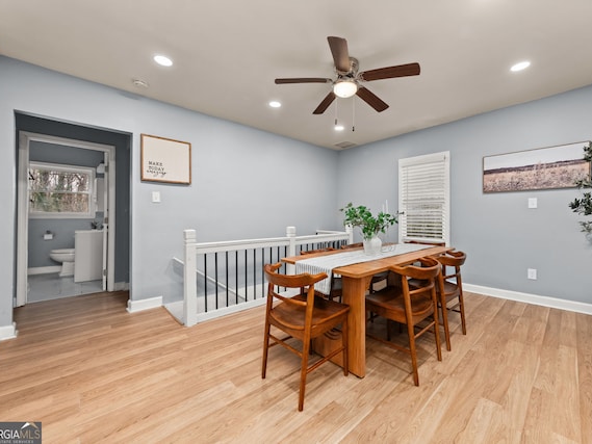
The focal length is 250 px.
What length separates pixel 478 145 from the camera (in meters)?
3.68

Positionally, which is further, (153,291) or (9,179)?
(153,291)

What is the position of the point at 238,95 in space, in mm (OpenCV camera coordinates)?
(-706, -1598, 3246)

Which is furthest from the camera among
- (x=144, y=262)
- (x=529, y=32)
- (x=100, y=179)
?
(x=100, y=179)

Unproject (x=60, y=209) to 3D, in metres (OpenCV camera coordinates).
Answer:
(-5.10, -0.27, 5.82)

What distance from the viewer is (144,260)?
3.37 meters

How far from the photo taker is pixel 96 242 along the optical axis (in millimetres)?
4832

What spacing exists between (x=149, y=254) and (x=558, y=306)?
5.24m

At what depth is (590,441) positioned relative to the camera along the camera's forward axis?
1254mm

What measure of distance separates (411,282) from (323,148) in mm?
3649

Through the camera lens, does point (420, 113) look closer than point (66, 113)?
No

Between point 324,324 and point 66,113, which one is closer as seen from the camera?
point 324,324

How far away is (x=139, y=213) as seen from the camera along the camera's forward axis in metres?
3.34

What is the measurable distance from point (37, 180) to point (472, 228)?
8343mm

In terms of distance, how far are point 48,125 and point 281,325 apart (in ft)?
14.8

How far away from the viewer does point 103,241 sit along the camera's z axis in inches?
177

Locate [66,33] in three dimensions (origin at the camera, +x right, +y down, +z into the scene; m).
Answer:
(-1.93, -1.59, 2.25)

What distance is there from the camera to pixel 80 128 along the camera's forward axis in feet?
13.2

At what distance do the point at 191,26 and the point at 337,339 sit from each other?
110 inches

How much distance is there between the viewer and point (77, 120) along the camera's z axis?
2.96m

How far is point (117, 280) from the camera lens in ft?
14.1

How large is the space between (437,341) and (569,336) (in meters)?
1.58

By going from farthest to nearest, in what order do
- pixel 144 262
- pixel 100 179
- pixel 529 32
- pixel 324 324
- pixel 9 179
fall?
pixel 100 179
pixel 144 262
pixel 9 179
pixel 529 32
pixel 324 324
